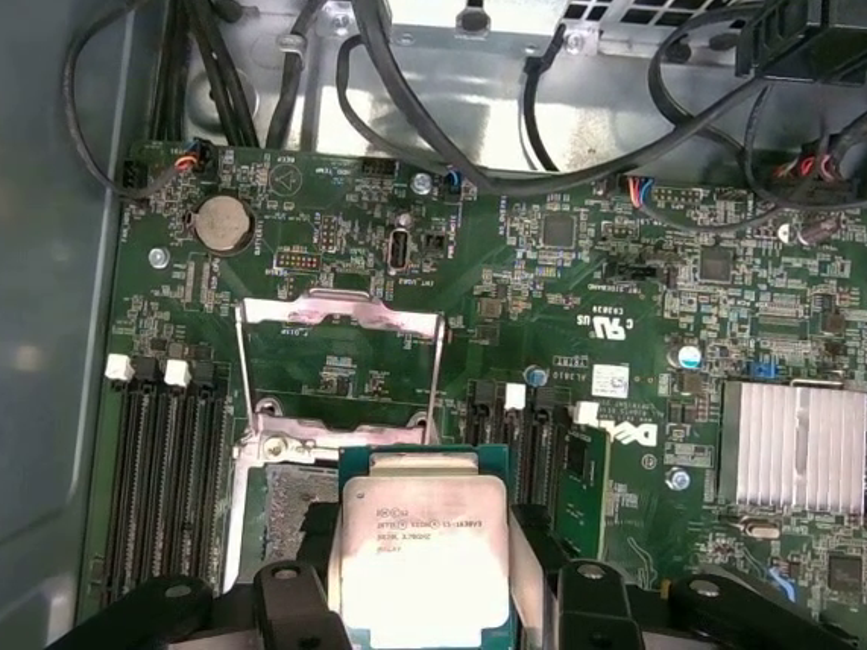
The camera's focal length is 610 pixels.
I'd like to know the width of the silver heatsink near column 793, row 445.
4.6 cm.
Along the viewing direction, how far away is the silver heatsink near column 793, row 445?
20.5 cm.
